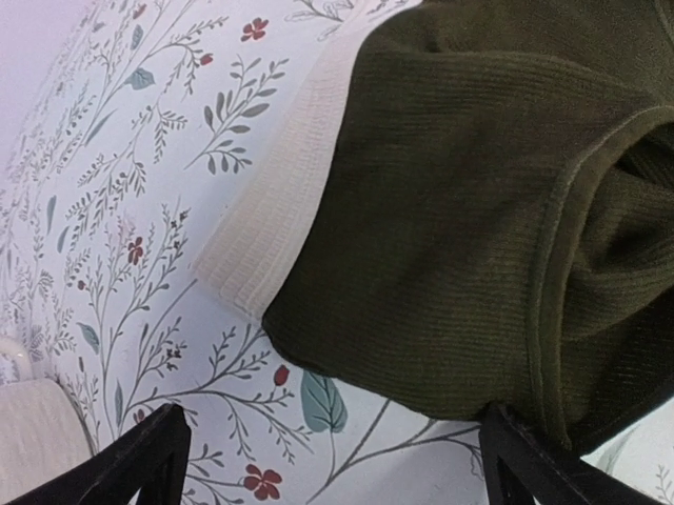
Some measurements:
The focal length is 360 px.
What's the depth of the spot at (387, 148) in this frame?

Looking through the camera, the spot at (387, 148) is about 11.0 cm away.

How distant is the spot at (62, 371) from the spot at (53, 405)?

The direct distance between the spot at (53, 405) and the spot at (62, 371) works out to 3.1 cm.

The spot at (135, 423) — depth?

Relative to the camera, the spot at (135, 423) sits at a depth of 15.5 cm.

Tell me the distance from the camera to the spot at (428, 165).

The range from the camera to the spot at (428, 165) is 10.4 cm.

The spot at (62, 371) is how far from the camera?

The camera sees the spot at (62, 371) at a depth of 19.1 cm.

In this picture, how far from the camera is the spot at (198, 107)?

The spot at (198, 107) sits 16.2 cm from the camera.

